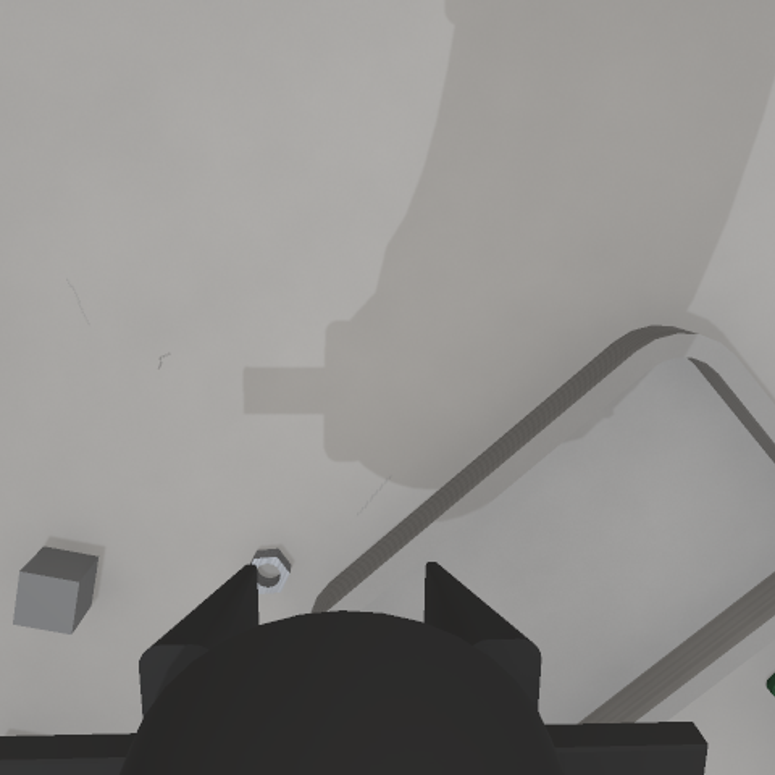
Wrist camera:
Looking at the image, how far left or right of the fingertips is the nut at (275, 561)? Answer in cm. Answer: left by 2.2cm
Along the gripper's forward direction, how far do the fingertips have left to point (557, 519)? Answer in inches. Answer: approx. 3.0in
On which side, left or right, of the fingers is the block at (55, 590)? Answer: left
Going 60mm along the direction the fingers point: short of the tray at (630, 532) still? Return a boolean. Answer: true
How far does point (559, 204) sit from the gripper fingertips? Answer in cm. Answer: approx. 13.7cm
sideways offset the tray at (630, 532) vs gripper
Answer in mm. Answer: right by 97mm
